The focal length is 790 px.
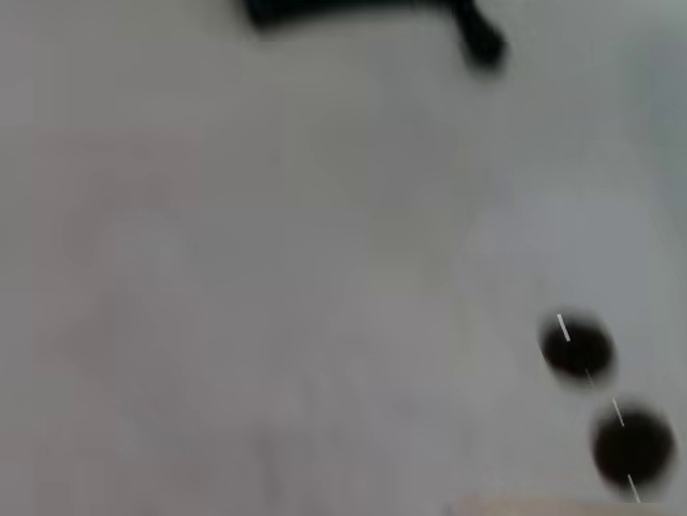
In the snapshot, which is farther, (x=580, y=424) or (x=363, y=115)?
(x=363, y=115)

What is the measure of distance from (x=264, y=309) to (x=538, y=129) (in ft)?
0.46

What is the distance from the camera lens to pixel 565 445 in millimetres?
274

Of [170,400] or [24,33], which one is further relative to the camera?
[24,33]

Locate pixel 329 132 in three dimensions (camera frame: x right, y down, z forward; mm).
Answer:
(-6, -54, 347)

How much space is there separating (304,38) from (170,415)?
185 mm

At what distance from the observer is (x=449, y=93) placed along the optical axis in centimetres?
35.4

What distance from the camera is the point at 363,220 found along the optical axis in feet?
1.06

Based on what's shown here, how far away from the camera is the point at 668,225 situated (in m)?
0.32

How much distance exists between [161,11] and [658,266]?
0.832 feet

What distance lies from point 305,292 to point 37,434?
0.11 metres

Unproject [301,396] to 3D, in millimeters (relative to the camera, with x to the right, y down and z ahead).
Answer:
(-15, 50, 290)

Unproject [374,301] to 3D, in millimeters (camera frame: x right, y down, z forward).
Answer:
(12, 17, 306)

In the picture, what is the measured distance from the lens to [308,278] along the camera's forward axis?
0.31 m

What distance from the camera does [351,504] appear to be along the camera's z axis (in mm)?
270

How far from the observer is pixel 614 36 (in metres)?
0.36

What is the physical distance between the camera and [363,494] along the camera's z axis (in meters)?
0.27

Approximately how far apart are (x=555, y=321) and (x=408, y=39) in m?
0.15

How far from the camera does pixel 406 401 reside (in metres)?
0.29

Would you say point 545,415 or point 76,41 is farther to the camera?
point 76,41

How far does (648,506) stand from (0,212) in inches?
10.81
